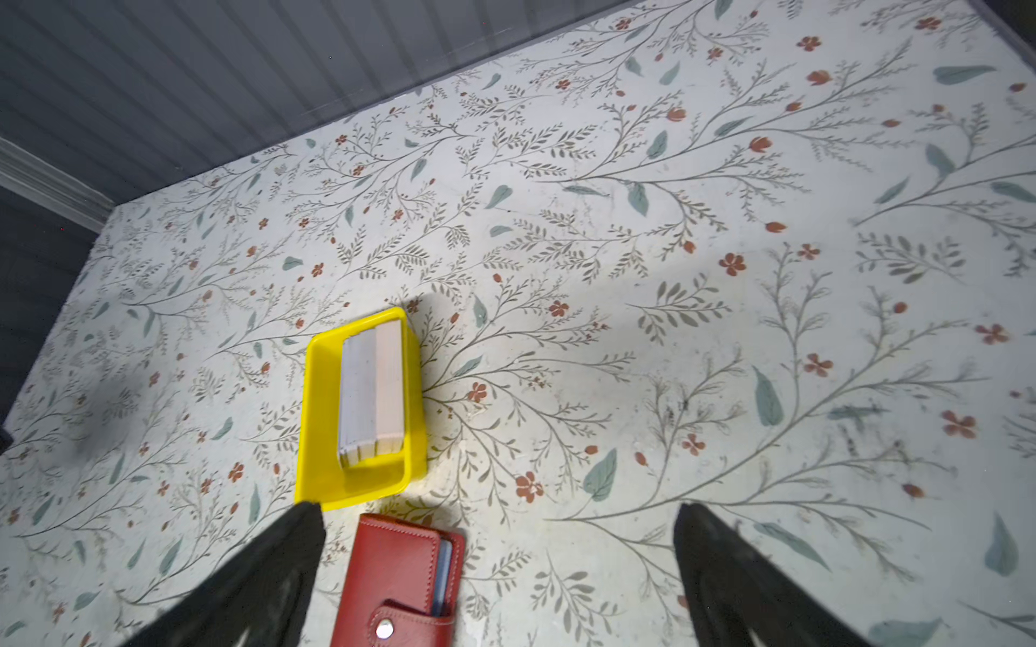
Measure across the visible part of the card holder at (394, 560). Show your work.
Physical size ≈ 7.7 cm
Opposite edges: (345, 578), (456, 602)
Size in pixels = sqrt((456 - 345)^2 + (602 - 578)^2) = 114 px
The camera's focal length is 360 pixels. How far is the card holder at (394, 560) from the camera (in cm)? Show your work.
Distance = focal length * physical size / size in pixels = 360 * 7.7 / 114 = 24.3 cm
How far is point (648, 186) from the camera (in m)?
0.309
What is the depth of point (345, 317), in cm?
36.5
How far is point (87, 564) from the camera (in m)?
0.350
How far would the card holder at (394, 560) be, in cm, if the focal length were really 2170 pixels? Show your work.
Distance = focal length * physical size / size in pixels = 2170 * 7.7 / 114 = 146.6 cm
